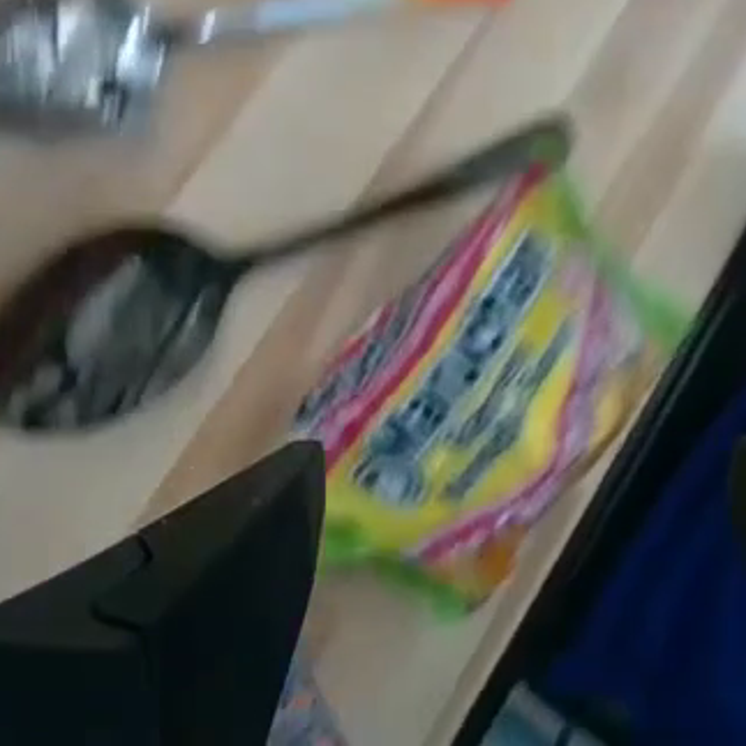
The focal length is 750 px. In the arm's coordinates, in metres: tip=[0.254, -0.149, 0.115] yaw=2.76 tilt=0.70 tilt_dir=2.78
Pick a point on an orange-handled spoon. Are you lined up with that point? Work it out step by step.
Orange-handled spoon: at (63, 56)
Spot straight below the gripper: (212, 299)
Gap right in the picture ≈ -0.028 m
Gap up in the picture ≈ 0.059 m
Picture right, in the arm's axes = (cos(yaw), sin(yaw)) = (cos(2.76), sin(2.76)) = (-0.928, 0.372)
Picture up, in the arm's axes = (-sin(yaw), cos(yaw)) = (-0.372, -0.928)
Move = gap right × picture right + gap up × picture up = -0.028 × (-0.928, 0.372) + 0.059 × (-0.372, -0.928) = (0.004, -0.065) m
New position = tip + move = (0.254, -0.149) + (0.004, -0.065) = (0.258, -0.214) m
Distance to move = √(0.004² + (-0.065)²) = 0.065 m
Lined up (within 0.02 m)? 0.065 ≥ 0.02, so no
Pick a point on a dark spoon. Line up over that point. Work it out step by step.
Dark spoon: at (112, 331)
Spot straight below the gripper: (212, 299)
Gap right in the picture ≈ -0.028 m
Gap up in the picture ≈ 0.001 m
Picture right, in the arm's axes = (cos(yaw), sin(yaw)) = (cos(2.76), sin(2.76)) = (-0.928, 0.372)
Picture up, in the arm's axes = (-sin(yaw), cos(yaw)) = (-0.372, -0.928)
Move = gap right × picture right + gap up × picture up = -0.028 × (-0.928, 0.372) + 0.001 × (-0.372, -0.928) = (0.026, -0.011) m
New position = tip + move = (0.254, -0.149) + (0.026, -0.011) = (0.280, -0.160) m
Distance to move = √(0.026² + (-0.011)²) = 0.028 m
Lined up already (within 0.02 m)? 0.028 ≥ 0.02, so no
